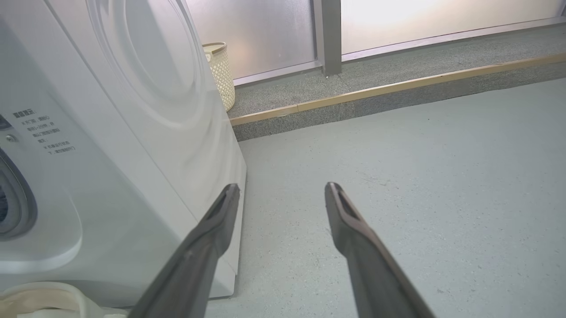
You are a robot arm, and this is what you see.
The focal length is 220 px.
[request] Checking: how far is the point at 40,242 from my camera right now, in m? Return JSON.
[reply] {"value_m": 0.342}
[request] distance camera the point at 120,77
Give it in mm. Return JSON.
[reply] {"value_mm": 254}
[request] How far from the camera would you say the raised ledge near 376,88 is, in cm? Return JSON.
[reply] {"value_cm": 90.7}
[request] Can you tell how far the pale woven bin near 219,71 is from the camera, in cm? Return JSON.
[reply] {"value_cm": 85.2}
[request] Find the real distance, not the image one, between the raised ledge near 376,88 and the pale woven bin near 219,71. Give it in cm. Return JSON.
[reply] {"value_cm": 65.1}
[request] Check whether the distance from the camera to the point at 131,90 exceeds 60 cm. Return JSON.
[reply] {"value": false}
